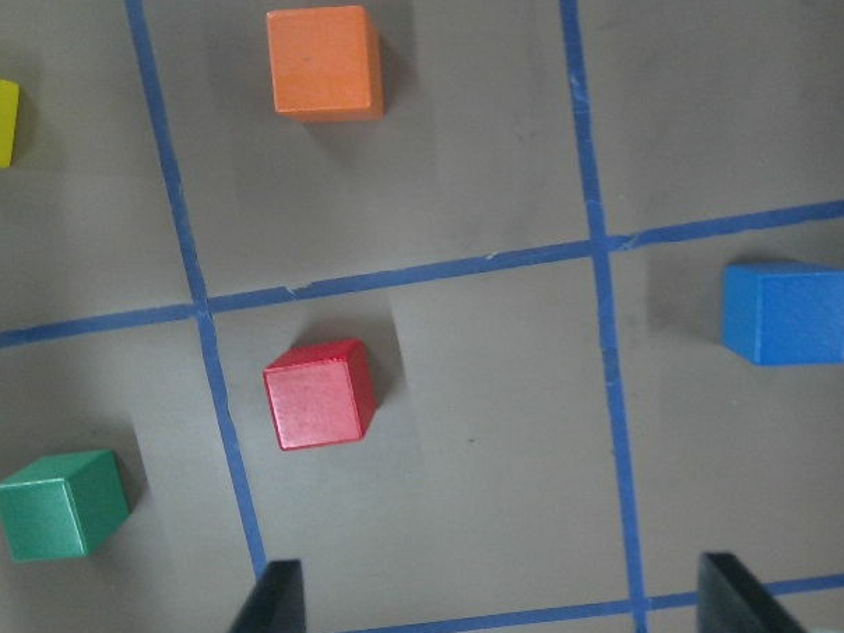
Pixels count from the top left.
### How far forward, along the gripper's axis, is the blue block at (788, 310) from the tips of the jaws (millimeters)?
Approx. 187 mm.

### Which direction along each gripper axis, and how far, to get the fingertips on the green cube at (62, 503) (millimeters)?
Left by 237 mm / down by 64 mm / forward by 210 mm.

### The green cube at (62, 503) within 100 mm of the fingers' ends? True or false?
False.

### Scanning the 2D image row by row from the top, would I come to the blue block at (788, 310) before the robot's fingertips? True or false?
True.

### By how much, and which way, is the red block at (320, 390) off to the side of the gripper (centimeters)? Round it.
Left by 8 cm.

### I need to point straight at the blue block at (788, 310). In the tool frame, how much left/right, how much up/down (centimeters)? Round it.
Right by 17 cm / up by 5 cm.

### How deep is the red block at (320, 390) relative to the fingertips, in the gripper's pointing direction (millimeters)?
Approx. 200 mm.

